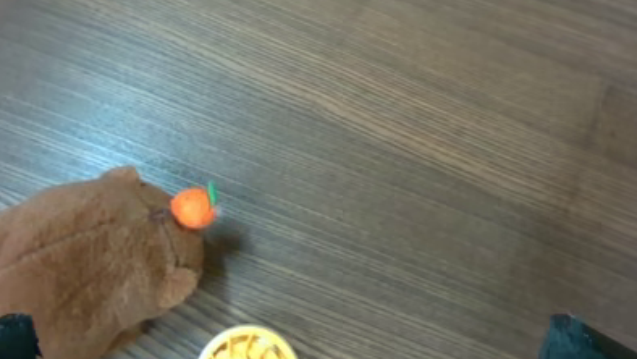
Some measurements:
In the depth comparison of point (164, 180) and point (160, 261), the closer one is point (160, 261).
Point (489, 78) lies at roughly 33.5 centimeters from the camera.
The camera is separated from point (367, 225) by 30.0 centimeters.
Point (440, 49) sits 33.8 centimeters from the camera.
